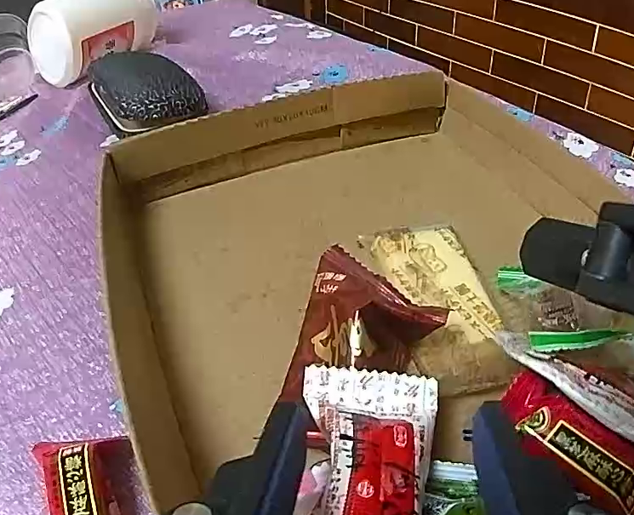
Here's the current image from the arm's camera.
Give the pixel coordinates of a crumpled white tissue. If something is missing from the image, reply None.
None
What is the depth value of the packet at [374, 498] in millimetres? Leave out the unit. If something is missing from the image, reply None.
111
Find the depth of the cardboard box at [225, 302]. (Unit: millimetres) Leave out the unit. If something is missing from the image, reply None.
213
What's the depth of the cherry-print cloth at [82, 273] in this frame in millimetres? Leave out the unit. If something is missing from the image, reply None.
None
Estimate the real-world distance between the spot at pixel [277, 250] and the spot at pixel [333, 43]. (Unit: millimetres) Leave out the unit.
268
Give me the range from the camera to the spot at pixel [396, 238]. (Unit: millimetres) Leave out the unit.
218
